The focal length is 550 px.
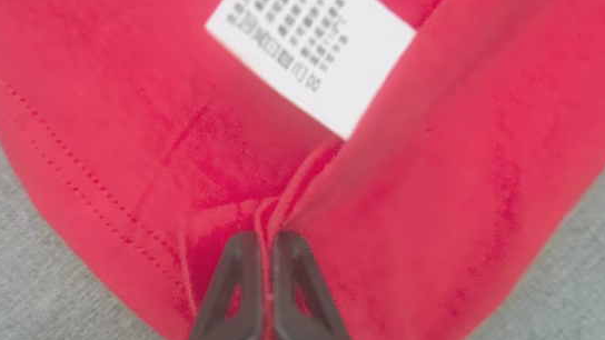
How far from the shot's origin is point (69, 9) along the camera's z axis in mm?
136

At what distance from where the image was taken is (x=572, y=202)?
0.138 meters

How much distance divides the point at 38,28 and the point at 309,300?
99mm

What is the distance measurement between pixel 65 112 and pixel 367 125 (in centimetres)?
7.3

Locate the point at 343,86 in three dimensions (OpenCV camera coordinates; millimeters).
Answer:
(9, -20, 132)

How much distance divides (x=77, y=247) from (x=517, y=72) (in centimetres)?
11.5

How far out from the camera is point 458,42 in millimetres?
130

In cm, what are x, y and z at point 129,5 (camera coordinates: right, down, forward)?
(-4.4, -4.2, 13.8)

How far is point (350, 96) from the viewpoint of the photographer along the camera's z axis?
0.432 feet

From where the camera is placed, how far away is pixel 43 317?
13.5 centimetres

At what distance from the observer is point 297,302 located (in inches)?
3.51

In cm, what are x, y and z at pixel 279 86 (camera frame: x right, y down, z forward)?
(-0.6, -2.0, 13.3)

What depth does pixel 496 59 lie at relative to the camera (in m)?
0.135

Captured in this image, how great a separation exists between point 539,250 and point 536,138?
0.029 meters

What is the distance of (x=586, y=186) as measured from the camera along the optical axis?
138mm

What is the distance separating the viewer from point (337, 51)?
13.3 cm

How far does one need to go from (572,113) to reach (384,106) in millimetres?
48
